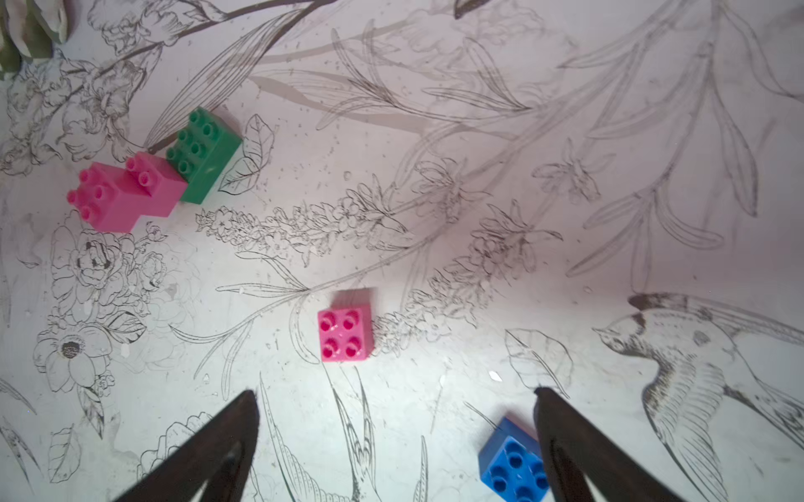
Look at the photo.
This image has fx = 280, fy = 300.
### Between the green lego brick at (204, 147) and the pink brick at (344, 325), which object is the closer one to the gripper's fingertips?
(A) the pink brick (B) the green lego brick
A

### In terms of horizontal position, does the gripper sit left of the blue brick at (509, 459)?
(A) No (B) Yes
B

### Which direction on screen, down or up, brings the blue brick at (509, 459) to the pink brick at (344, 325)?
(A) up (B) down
A

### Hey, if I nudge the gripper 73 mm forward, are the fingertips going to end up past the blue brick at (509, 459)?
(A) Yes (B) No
A

